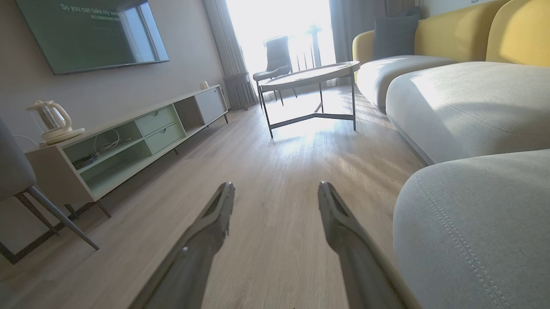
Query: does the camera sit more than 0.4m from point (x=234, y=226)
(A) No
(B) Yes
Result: B
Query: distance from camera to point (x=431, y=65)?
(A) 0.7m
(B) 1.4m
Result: B
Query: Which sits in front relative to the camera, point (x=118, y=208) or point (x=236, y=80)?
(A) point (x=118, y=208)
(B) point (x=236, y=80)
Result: A
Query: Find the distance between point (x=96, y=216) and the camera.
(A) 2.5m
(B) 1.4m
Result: B
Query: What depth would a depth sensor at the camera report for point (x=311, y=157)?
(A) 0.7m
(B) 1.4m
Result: B
